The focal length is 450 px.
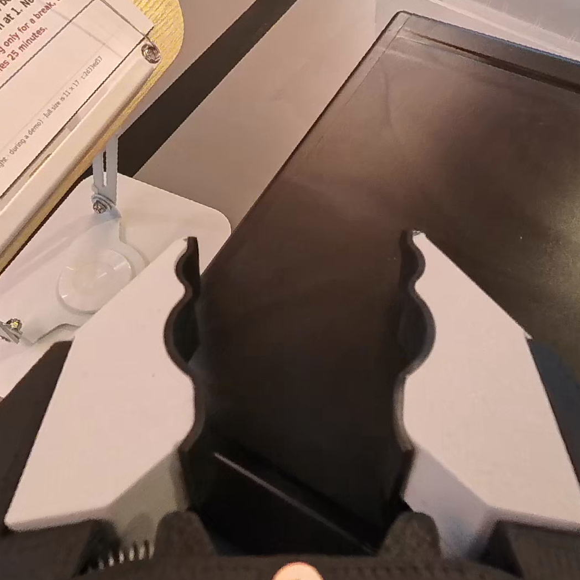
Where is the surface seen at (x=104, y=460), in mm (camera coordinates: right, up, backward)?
(-28, -26, -69)

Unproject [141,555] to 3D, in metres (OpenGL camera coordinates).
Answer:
(-0.022, -0.040, -0.068)

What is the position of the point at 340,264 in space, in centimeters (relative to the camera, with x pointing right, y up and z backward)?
(1.8, 0.9, -15.9)

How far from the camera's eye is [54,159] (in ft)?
0.771

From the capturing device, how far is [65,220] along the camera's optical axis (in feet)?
1.409

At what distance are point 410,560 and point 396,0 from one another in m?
0.514

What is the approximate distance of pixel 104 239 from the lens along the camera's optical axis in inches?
16.40

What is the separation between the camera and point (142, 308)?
0.101m

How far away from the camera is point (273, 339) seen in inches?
5.82

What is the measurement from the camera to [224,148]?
1.560ft

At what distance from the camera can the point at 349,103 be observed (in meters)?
0.194

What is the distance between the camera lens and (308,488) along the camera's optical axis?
0.130 m

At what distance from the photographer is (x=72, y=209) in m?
0.436
